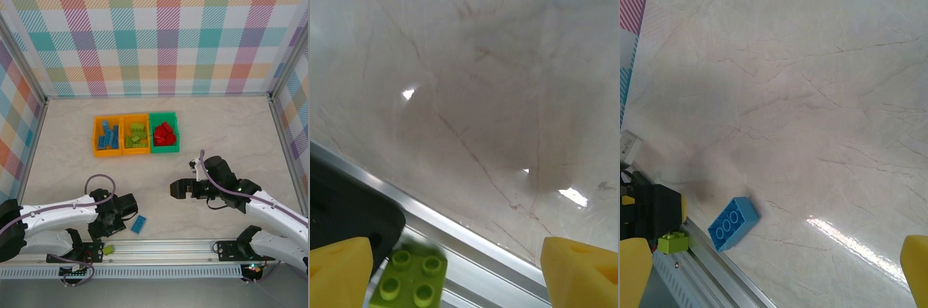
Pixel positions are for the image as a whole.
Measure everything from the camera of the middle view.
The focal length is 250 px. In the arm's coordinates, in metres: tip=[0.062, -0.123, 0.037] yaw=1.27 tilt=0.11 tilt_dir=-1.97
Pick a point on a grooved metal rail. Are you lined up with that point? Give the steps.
Grooved metal rail: at (496, 269)
Spot straight below the gripper: (461, 205)
Error right in the picture ~ 0.019 m
Error up in the picture ~ -0.041 m
Picture right, in the arm's axes = (cos(yaw), sin(yaw)) = (cos(1.27), sin(1.27)) = (0.296, 0.955)
Picture up, in the arm's axes = (-sin(yaw), cos(yaw)) = (-0.955, 0.296)
Move = error right * picture right + error up * picture up = 0.019 * (0.296, 0.955) + (-0.041) * (-0.955, 0.296) = (0.045, 0.006) m
Target = tip + move = (0.062, -0.123) + (0.045, 0.006) = (0.107, -0.117) m
Distance to move = sqrt(0.045**2 + 0.006**2) = 0.045 m
Lined up (within 0.02 m)? 0.045 >= 0.02, so no
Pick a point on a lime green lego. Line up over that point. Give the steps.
Lime green lego: at (410, 286)
Spot straight below the gripper: (461, 205)
Error right in the picture ~ -0.024 m
Error up in the picture ~ -0.039 m
Picture right, in the arm's axes = (cos(yaw), sin(yaw)) = (cos(1.27), sin(1.27)) = (0.296, 0.955)
Picture up, in the arm's axes = (-sin(yaw), cos(yaw)) = (-0.955, 0.296)
Move = error right * picture right + error up * picture up = -0.024 * (0.296, 0.955) + (-0.039) * (-0.955, 0.296) = (0.030, -0.034) m
Target = tip + move = (0.062, -0.123) + (0.030, -0.034) = (0.092, -0.157) m
Distance to move = sqrt(0.030**2 + (-0.034)**2) = 0.045 m
Already lined up (within 0.02 m)? 0.045 >= 0.02, so no
